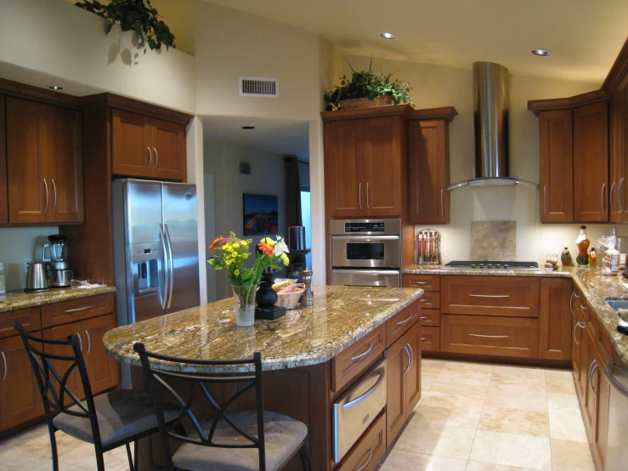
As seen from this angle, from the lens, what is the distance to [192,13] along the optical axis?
4.51 metres

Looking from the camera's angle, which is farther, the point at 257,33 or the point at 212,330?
the point at 257,33

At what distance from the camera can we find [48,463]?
2826 millimetres

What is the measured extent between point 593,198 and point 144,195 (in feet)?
12.8

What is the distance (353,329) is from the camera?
86.6 inches

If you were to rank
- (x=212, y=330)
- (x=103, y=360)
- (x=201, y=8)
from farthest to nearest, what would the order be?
(x=201, y=8)
(x=103, y=360)
(x=212, y=330)

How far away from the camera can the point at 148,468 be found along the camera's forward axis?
7.01 ft

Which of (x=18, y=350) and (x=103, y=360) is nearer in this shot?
(x=18, y=350)

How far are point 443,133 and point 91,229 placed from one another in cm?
338

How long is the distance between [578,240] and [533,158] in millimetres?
913

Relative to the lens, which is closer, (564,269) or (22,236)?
(22,236)

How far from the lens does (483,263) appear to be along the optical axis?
192 inches

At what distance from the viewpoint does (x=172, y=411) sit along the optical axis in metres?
1.95

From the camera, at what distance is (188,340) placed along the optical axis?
6.86ft

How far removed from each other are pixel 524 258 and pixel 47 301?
4293 mm

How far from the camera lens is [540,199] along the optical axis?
474 centimetres

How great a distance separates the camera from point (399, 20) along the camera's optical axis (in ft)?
12.9

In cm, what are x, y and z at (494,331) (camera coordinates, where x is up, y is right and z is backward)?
(-87, 164, -446)

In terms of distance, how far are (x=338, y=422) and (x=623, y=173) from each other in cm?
310

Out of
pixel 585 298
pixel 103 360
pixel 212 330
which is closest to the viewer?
pixel 212 330

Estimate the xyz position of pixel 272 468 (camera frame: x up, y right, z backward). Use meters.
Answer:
(-0.77, -0.14, -1.62)

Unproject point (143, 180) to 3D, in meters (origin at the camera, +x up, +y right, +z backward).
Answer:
(0.44, -1.37, -3.93)

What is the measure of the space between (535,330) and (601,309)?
6.46ft
